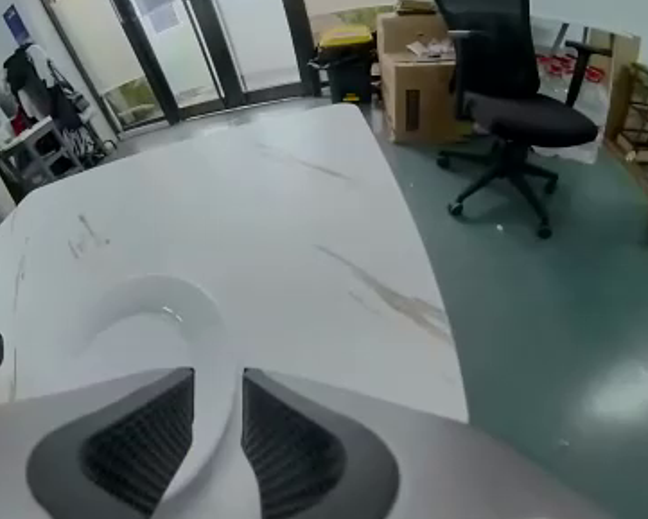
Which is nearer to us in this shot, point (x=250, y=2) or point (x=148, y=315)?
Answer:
I'd say point (x=148, y=315).
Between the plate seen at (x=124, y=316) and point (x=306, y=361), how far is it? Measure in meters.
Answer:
They're about 0.14 m apart.
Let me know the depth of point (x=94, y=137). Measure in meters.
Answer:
It's about 2.17 m away.
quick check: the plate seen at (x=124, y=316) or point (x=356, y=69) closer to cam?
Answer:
The plate seen at (x=124, y=316) is closer.
